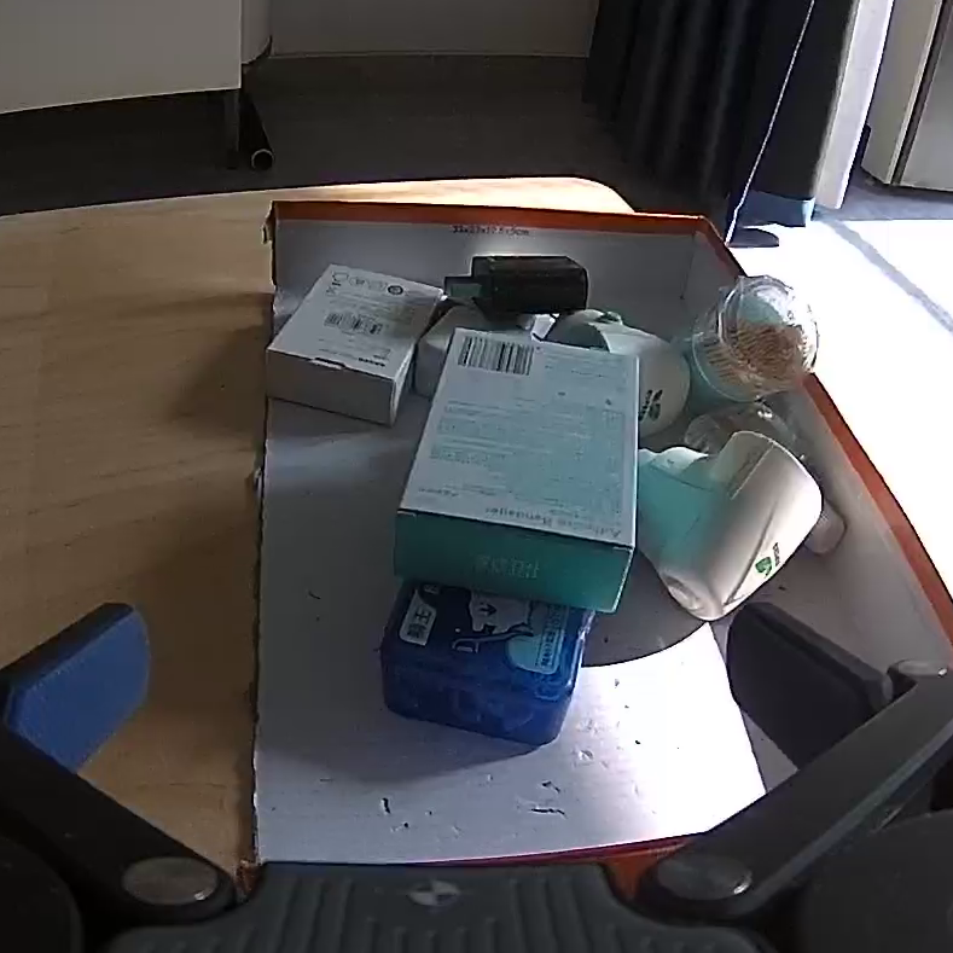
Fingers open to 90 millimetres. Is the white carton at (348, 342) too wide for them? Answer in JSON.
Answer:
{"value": false}
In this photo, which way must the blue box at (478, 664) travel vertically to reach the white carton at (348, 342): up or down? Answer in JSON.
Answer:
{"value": "up"}
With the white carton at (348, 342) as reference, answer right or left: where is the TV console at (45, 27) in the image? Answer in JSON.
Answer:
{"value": "left"}
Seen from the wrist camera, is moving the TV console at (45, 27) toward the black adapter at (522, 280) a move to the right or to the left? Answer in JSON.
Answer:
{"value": "right"}
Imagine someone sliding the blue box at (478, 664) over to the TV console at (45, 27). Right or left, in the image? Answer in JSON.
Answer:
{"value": "left"}
